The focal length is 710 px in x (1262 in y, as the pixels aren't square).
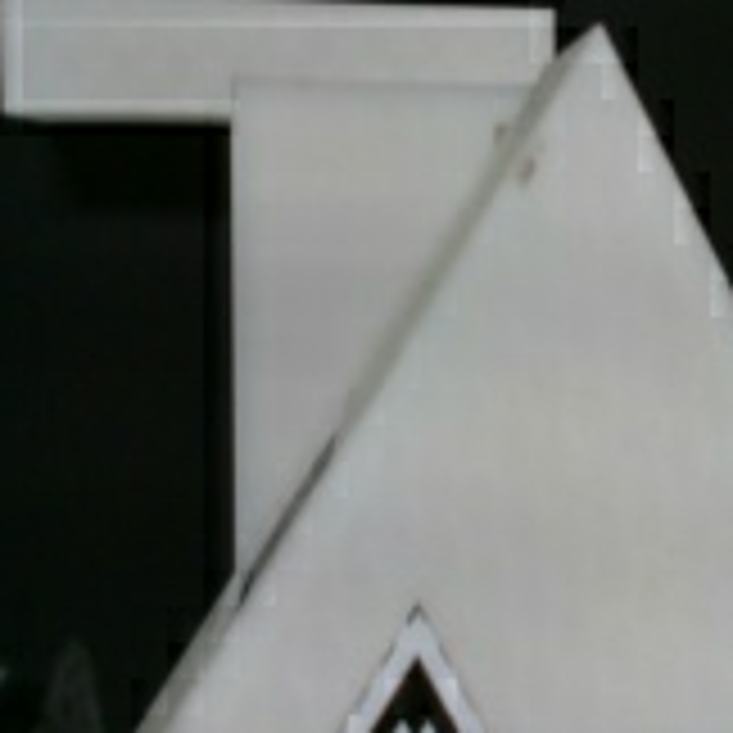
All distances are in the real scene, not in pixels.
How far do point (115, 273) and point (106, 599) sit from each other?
0.067 metres

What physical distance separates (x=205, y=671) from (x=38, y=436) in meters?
0.194

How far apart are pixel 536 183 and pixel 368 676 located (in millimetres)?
43

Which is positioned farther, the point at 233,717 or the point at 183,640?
the point at 183,640

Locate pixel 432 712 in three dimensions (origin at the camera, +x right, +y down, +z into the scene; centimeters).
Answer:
(0.9, 2.6, 9.5)

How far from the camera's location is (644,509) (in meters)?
0.092

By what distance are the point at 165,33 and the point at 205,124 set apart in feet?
0.093

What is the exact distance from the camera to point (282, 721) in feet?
0.316

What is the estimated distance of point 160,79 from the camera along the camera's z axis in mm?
228

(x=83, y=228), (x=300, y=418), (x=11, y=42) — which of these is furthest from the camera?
(x=83, y=228)

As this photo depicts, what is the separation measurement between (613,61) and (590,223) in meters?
0.012

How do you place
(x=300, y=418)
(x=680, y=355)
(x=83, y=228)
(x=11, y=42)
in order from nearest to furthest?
1. (x=680, y=355)
2. (x=300, y=418)
3. (x=11, y=42)
4. (x=83, y=228)

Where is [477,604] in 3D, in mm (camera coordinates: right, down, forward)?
(15, 18, 94)

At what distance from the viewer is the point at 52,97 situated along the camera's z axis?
0.228 metres

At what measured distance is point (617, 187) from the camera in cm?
8.9

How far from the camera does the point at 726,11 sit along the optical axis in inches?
9.78

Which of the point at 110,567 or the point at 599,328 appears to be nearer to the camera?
the point at 599,328

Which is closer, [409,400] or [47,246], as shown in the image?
[409,400]

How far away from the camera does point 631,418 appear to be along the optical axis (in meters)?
0.091

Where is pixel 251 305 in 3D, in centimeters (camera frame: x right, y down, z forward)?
(-1.9, -0.6, 12.3)

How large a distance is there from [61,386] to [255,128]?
170mm

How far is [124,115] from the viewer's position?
23.0 centimetres

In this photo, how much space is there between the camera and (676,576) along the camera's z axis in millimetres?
92
